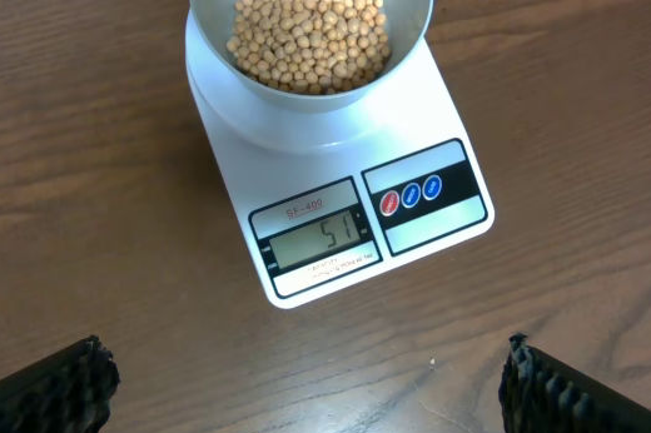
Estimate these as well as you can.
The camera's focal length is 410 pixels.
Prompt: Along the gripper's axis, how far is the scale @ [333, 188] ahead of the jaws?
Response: 0.165 m

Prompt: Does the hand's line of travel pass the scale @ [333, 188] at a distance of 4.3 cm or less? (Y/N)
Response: Y

